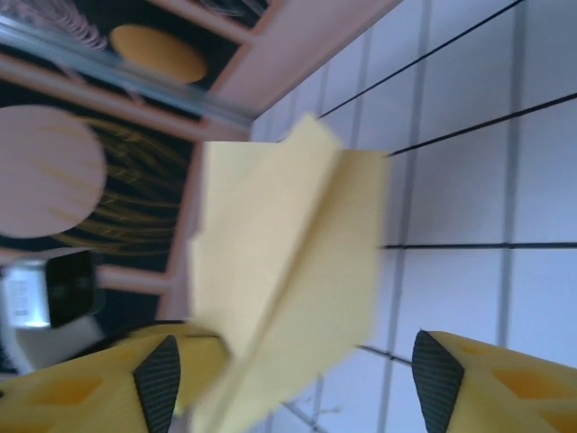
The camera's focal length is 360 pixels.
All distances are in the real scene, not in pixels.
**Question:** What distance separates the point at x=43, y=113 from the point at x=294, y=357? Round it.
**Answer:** They're about 74 centimeters apart.

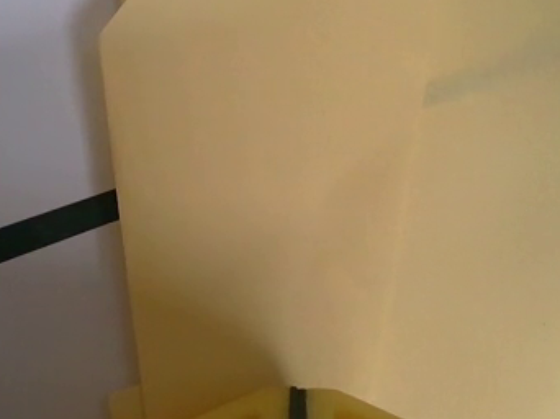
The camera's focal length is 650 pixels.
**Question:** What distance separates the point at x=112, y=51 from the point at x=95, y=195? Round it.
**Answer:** They're about 2 centimeters apart.

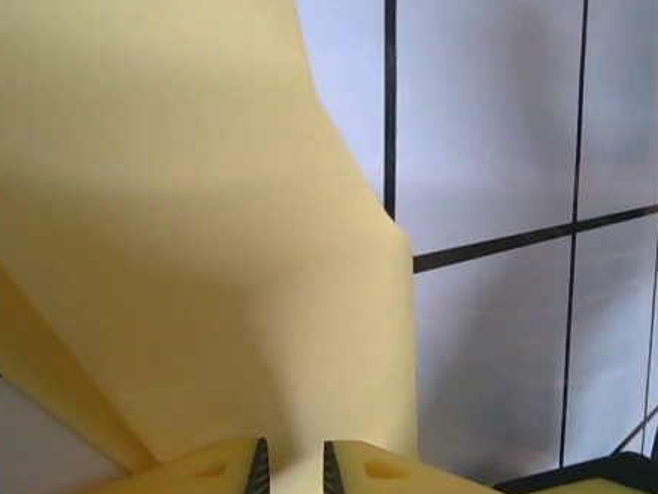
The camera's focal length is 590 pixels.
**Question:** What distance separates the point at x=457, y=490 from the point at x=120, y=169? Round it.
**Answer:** They're about 6 centimeters apart.

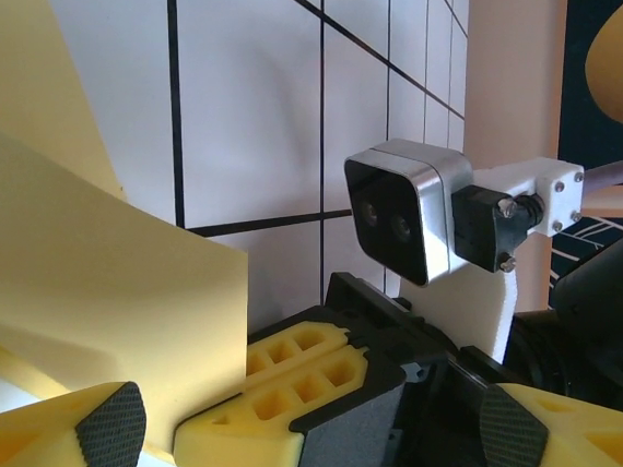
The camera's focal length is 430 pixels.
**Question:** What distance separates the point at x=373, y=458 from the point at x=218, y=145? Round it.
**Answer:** They're about 12 centimeters apart.

